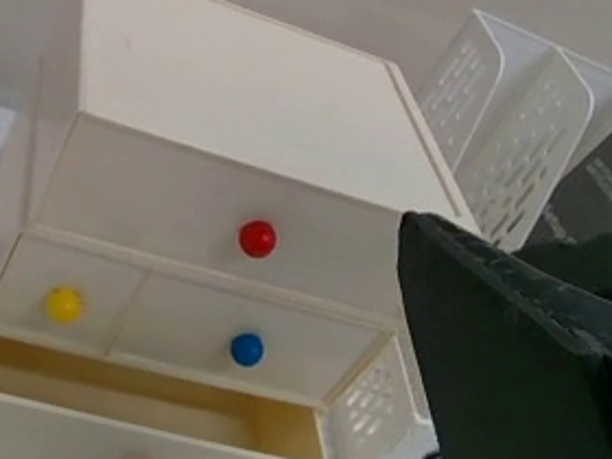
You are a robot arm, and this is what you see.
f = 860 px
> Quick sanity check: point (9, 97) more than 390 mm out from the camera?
yes
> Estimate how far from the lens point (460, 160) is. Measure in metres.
0.753 m
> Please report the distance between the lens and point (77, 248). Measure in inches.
16.8 in
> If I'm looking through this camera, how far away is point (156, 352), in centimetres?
49.5 cm
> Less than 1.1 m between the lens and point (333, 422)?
yes
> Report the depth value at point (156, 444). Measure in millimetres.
482 mm
